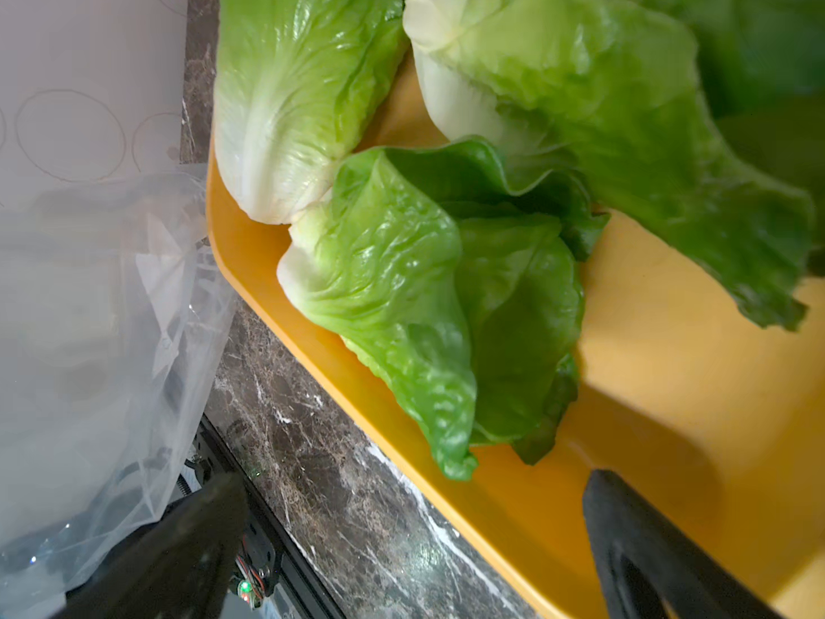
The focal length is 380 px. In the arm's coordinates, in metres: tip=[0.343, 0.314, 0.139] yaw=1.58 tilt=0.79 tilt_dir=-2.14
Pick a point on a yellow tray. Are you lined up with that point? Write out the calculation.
Yellow tray: pixel (781, 439)
Spot straight below the gripper: (497, 432)
Offset right in the picture ≈ 0.073 m
Offset up in the picture ≈ -0.002 m
Picture right, in the arm's axes = (cos(yaw), sin(yaw)) = (cos(1.58), sin(1.58)) = (-0.009, 1.000)
Picture up, in the arm's axes = (-sin(yaw), cos(yaw)) = (-1.000, -0.009)
Move = offset right · picture right + offset up · picture up = 0.073 · (-0.009, 1.000) + (-0.002) · (-1.000, -0.009) = (0.001, 0.073) m
New position = tip + move = (0.343, 0.314) + (0.001, 0.073) = (0.344, 0.387) m
Length of the move = √(0.001² + 0.073²) = 0.073 m
Lined up (within 0.02 m)? 0.073 ≥ 0.02, so no
